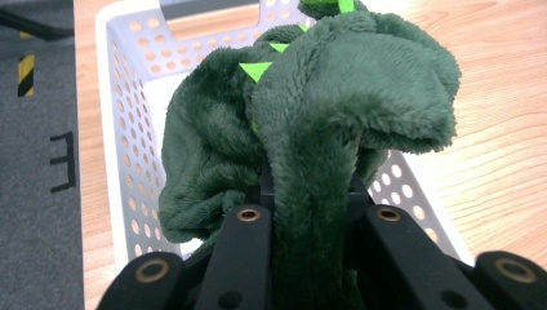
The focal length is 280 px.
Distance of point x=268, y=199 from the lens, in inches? 3.1 inches
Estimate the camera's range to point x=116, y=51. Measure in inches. 8.4 inches
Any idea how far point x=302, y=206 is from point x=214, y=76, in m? 0.067 meters
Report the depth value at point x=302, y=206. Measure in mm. 75 millimeters
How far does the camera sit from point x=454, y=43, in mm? 308 millimeters
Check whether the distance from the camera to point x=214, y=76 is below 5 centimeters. no
